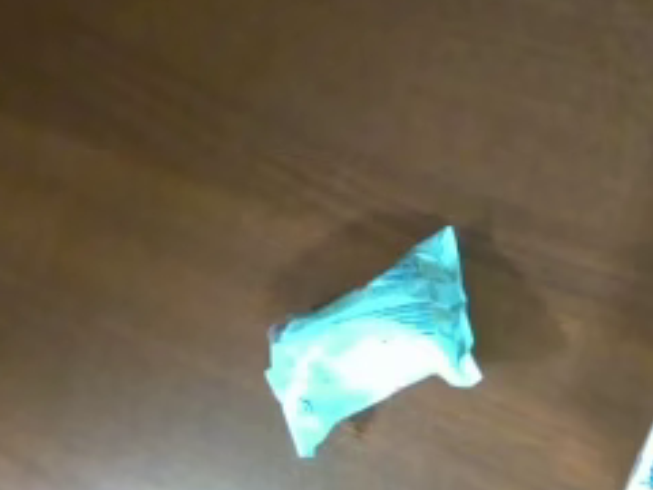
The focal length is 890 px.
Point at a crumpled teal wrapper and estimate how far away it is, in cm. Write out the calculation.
Location: (371, 336)
Edges: (272, 388), (466, 303)
Size in the image = √((466 - 272)² + (388 - 303)²) = 212 px
Physical size ≈ 10.9 cm
Distance = focal length × physical size / size in the image = 890 × 10.9 / 212 = 45.8 cm
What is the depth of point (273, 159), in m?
0.51
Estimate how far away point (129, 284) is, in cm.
52.8
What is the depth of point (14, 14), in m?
0.58
